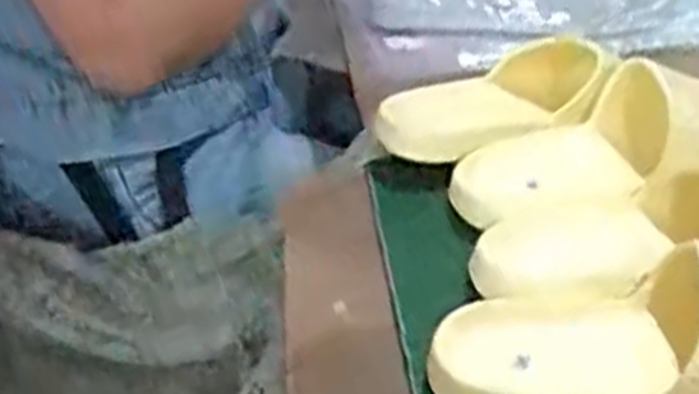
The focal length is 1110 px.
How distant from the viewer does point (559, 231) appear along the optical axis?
690 mm

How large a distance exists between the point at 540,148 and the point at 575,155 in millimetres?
27

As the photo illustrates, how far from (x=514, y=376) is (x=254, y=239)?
36.7 centimetres

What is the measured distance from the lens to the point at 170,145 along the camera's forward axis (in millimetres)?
1037

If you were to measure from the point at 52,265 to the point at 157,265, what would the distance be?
0.084m

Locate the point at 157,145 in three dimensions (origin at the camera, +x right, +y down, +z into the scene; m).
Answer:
(-0.170, -0.045, 1.021)

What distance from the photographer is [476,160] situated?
74.5cm

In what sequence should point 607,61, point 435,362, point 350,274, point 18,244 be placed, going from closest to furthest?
point 435,362 < point 350,274 < point 607,61 < point 18,244

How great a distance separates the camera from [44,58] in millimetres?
926

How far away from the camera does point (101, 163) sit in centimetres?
100.8

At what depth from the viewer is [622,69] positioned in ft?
2.492

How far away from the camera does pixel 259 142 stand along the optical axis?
1.155 m

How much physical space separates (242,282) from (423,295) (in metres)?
0.289

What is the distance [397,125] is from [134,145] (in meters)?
0.292

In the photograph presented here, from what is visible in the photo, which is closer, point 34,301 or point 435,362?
point 435,362

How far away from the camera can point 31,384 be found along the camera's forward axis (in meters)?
0.957

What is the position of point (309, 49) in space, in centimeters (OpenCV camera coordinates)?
(-4.1, -15.7, 121.0)

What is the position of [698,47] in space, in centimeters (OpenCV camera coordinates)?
(31.4, -13.5, 97.9)

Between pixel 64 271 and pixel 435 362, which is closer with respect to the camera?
pixel 435 362

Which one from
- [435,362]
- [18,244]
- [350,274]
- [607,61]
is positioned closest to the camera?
[435,362]

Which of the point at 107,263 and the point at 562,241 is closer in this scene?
the point at 562,241

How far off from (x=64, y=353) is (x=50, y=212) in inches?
6.49

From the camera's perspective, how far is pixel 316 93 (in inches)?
44.45
